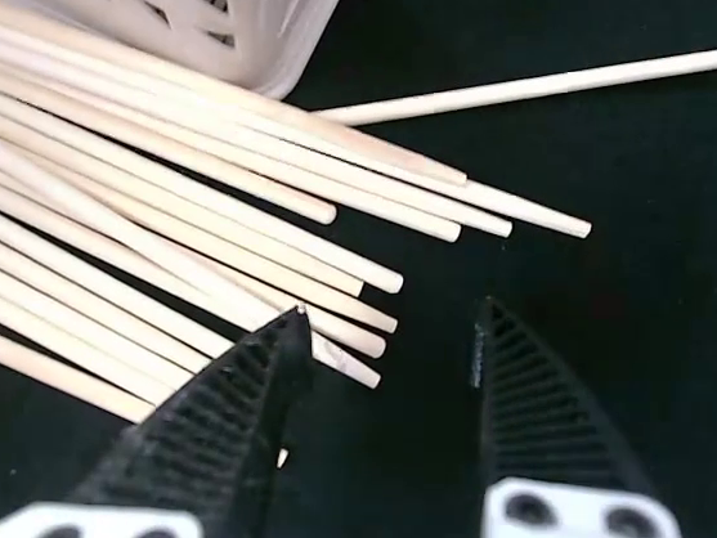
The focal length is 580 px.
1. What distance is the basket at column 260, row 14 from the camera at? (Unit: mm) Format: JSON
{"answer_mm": 127}
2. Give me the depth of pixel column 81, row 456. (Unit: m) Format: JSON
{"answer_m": 0.148}
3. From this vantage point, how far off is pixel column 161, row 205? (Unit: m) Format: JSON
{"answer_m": 0.152}
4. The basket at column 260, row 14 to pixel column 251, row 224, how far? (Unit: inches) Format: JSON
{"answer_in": 2.1}
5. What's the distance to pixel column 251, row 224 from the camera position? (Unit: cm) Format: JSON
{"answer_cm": 15.4}
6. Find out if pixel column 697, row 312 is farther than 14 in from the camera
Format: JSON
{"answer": false}
